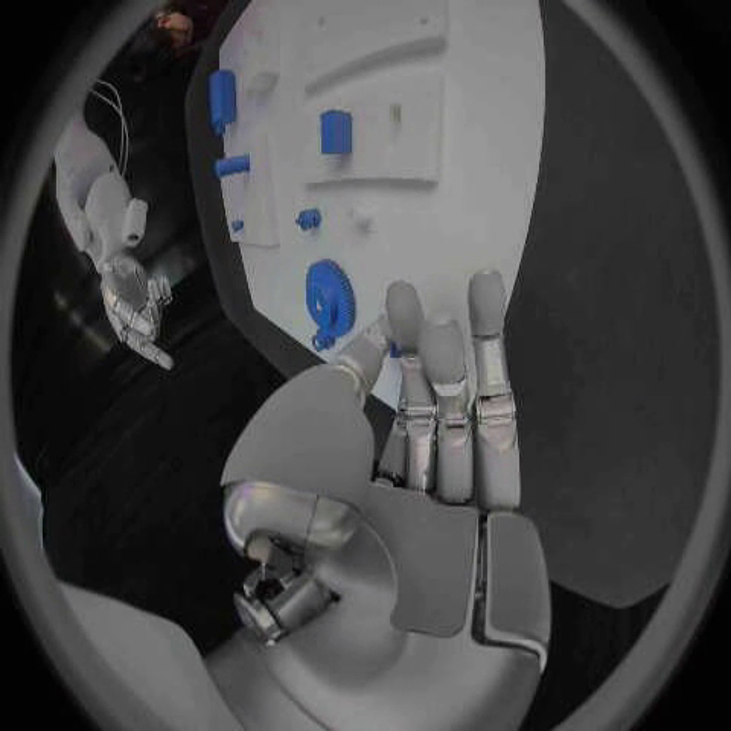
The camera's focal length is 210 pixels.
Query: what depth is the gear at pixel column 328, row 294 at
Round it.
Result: 17 cm
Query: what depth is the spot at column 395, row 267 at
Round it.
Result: 13 cm
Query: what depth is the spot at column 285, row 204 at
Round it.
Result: 17 cm
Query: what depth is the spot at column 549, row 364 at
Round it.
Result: 10 cm
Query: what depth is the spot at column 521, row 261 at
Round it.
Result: 9 cm
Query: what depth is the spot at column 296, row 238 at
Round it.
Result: 19 cm
